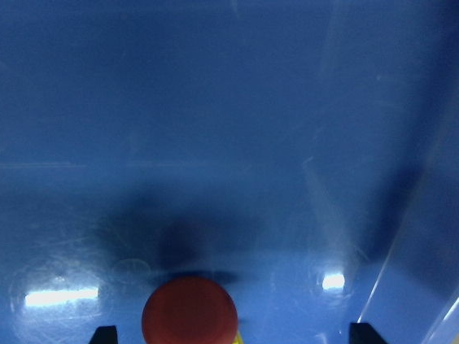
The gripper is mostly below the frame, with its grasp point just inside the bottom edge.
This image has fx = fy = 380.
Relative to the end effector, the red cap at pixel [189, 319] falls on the left.
